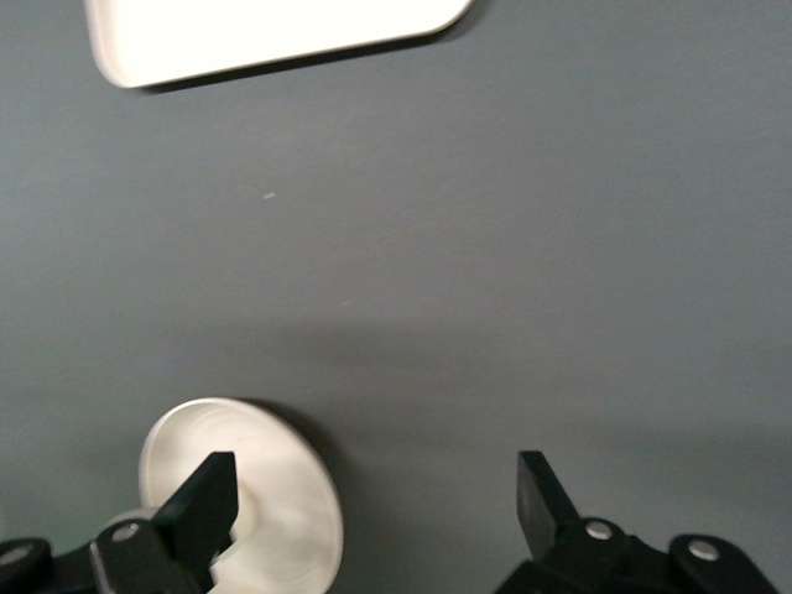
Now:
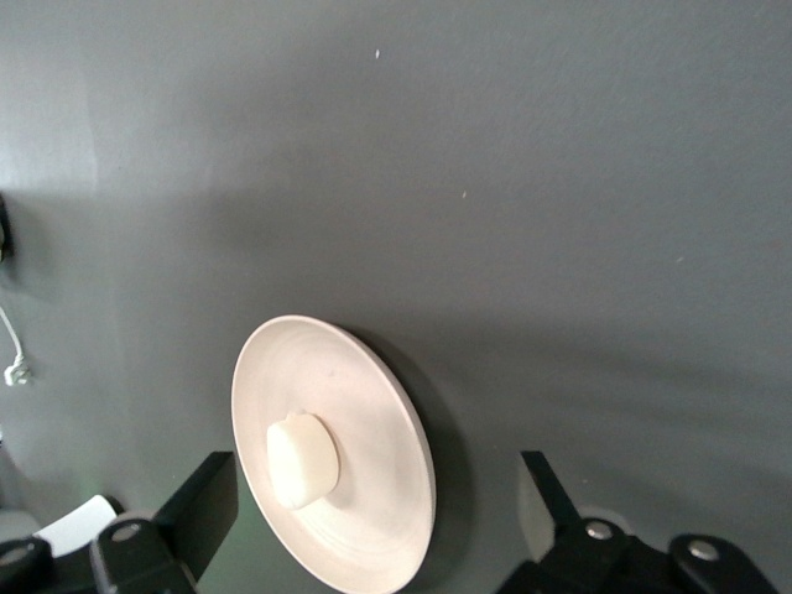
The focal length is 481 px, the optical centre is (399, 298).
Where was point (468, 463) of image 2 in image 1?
[362, 492]
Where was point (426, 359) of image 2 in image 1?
[323, 419]
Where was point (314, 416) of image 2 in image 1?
hidden
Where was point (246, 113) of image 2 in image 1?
[142, 222]
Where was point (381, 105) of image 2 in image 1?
[273, 231]
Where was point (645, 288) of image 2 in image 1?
[468, 363]
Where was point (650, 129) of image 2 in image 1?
[462, 266]
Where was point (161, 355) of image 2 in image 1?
[43, 439]
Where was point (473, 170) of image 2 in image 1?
[349, 283]
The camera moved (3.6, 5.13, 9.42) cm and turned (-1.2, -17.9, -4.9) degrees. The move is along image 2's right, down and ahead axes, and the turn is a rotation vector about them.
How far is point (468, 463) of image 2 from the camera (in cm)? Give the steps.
Same point in image 1: (362, 492)
Lens distortion: small
Without the rotation = (362, 492) rotated by (1.2, 17.9, 4.9) degrees = (497, 487)
Shift in x = 497 − 468 = 29 px
Pixels from centre = 497 − 399 = 98 px
Depth = (focal length × move right − pixels from centre × move ahead) / shift = (481 × 3.6 − 98 × 9.42) / 29 = (1731.6 − 923.16) / 29 = 808.44 / 29 = 27.9 cm
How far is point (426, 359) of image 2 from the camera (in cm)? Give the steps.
Same point in image 1: (323, 419)
Lens distortion: small
Without the rotation = (323, 419) rotated by (1.2, 17.9, 4.9) degrees = (465, 407)
Shift in y = 407 − 359 = 48 px
Pixels from centre = 407 − 298 = 109 px
Depth = (focal length × move down − pixels from centre × move ahead) / shift = (481 × 5.13 − 109 × 9.42) / 48 = (2467.53 − 1026.78) / 48 = 1440.75 / 48 = 30.0 cm
